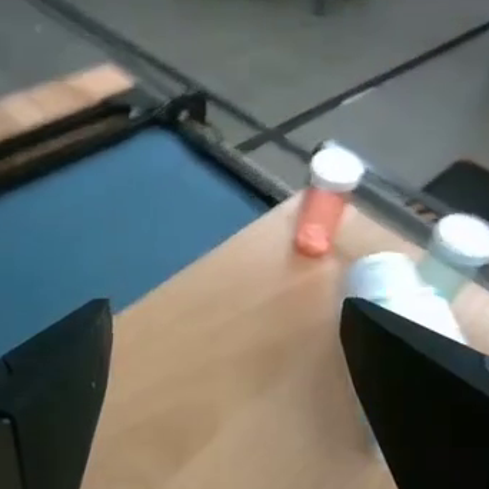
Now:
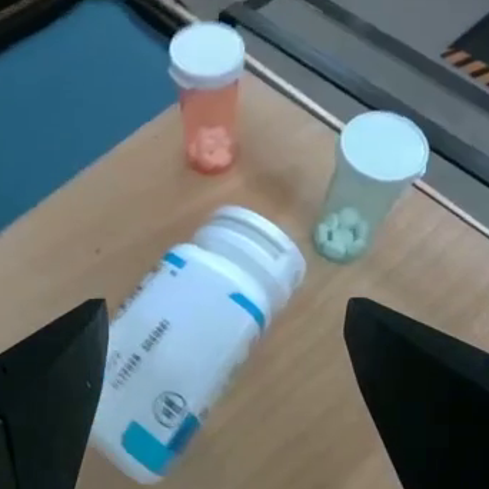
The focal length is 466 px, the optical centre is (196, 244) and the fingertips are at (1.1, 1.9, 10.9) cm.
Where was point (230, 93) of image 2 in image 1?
[344, 198]
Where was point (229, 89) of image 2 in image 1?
[345, 195]
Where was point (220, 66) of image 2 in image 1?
[347, 177]
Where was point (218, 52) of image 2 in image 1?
[346, 168]
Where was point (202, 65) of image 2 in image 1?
[334, 175]
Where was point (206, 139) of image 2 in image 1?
[310, 232]
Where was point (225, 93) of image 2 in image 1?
[341, 197]
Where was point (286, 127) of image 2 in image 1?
[362, 228]
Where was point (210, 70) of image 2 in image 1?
[340, 179]
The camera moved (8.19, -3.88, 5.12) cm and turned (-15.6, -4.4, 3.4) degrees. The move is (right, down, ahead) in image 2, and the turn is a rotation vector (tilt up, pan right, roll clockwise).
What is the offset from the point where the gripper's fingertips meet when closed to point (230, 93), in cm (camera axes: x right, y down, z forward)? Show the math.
Same point in image 1: (344, 198)
Lens distortion: small
Corrected for the turn = (344, 198) rotated by (15.6, 4.4, -3.4) degrees = (390, 48)
Shift in x = 390 - 230 = 160 px
Pixels from centre = 390 - 196 = 194 px
Depth = (focal length * move right - pixels from centre * move ahead) / shift = (466 * 8.19 - 194 * 5.12) / 160 = (3816.54 - 993.28) / 160 = 2823.26 / 160 = 17.6 cm
Right of the camera = (x - centre x) * depth / focal length = (230 - 196) * 17.6 / 466 = 1.3 cm
Down from the camera = (y - centre y) * depth / focal length = (93 - 244) * 17.6 / 466 = -5.7 cm
From the fingertips = (right, down, depth) - fingertips = (1.3, -5.7, 17.6) - (1.1, 1.9, 10.9) = (0.2, -7.6, 6.7) cm
Between the fingers? no
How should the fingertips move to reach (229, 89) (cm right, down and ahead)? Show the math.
Same point in image 1: (345, 195)
Lens distortion: small
Corrected for the turn = (345, 195) rotated by (15.6, 4.4, -3.4) degrees = (391, 45)
Shift in x = 391 - 229 = 162 px
Pixels from centre = 391 - 196 = 195 px
Depth = (focal length * move right - pixels from centre * move ahead) / shift = (466 * 8.19 - 195 * 5.12) / 162 = (3816.54 - 998.4) / 162 = 2818.14 / 162 = 17.4 cm
Right of the camera = (x - centre x) * depth / focal length = (229 - 196) * 17.4 / 466 = 1.2 cm
Down from the camera = (y - centre y) * depth / focal length = (89 - 244) * 17.4 / 466 = -5.8 cm
From the fingertips = (right, down, depth) - fingertips = (1.2, -5.8, 17.4) - (1.1, 1.9, 10.9) = (0.1, -7.7, 6.5) cm
Between the fingers? no
